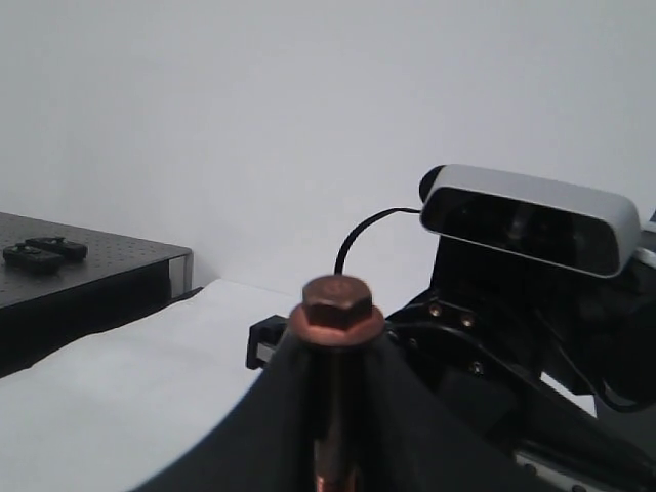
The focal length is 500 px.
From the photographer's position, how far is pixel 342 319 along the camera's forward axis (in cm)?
9.6

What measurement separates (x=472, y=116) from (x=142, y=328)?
541 mm

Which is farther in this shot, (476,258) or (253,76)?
(253,76)

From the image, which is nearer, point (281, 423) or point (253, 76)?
point (281, 423)

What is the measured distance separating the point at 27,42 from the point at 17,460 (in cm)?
80.5

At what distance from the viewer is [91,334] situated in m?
0.656

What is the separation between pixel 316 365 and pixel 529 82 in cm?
68.5

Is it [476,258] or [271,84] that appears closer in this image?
[476,258]

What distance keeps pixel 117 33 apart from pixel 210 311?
507mm

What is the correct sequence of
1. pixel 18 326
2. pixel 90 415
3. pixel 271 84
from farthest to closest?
pixel 271 84 → pixel 18 326 → pixel 90 415

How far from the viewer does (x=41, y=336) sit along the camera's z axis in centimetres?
63.5

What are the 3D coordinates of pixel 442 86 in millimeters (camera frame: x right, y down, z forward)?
(162, -197, 725)

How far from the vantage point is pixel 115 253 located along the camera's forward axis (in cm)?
84.5

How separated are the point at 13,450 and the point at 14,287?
284 mm

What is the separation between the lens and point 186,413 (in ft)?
1.640

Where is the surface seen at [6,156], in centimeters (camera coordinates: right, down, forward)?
(-64.5, -13.6, 102.4)

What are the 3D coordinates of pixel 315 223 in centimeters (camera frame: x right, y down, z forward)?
(-2.2, -0.1, 82.7)

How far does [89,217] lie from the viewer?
989 millimetres

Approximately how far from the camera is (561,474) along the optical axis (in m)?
0.164

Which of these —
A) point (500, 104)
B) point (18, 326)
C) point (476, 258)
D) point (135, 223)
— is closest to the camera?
point (476, 258)

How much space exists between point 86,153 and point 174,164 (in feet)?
0.631

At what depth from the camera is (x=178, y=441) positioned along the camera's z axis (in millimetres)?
457

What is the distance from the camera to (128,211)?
954mm
